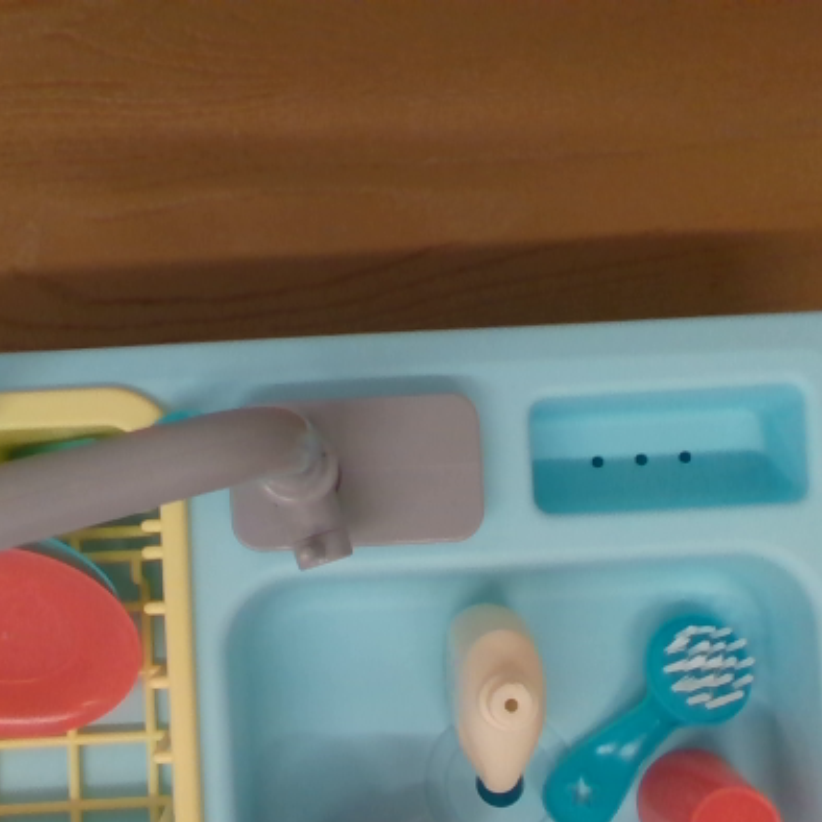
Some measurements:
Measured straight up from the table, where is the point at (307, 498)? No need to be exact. 6 inches
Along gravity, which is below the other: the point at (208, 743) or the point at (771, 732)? the point at (771, 732)
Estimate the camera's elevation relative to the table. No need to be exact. 21 inches
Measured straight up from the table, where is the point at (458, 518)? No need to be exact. 4 inches
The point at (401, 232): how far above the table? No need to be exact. 0 inches
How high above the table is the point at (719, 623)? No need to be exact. 2 inches
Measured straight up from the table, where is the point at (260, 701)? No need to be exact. 2 inches
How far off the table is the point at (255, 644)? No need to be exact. 2 inches
